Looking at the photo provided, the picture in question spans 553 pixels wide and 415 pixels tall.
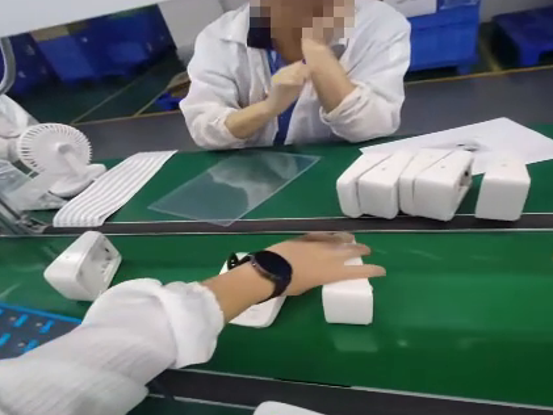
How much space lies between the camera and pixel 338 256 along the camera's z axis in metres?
0.459

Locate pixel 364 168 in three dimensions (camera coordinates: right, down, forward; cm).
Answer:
(13.0, -7.5, 65.0)

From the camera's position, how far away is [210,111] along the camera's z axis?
0.959 metres

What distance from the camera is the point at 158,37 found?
6186mm

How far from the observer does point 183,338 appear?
0.278 metres

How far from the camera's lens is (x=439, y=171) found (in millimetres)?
607

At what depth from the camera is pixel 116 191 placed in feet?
2.974

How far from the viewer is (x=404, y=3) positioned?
2.836 meters

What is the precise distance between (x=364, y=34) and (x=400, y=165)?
0.444 meters

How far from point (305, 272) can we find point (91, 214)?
0.562 metres

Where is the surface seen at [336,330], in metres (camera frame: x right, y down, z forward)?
(0.077, 0.212, 0.531)

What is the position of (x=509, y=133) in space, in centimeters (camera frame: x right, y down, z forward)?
(43.3, -18.0, 83.4)

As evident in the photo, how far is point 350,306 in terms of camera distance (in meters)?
0.458

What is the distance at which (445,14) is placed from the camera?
2860 millimetres
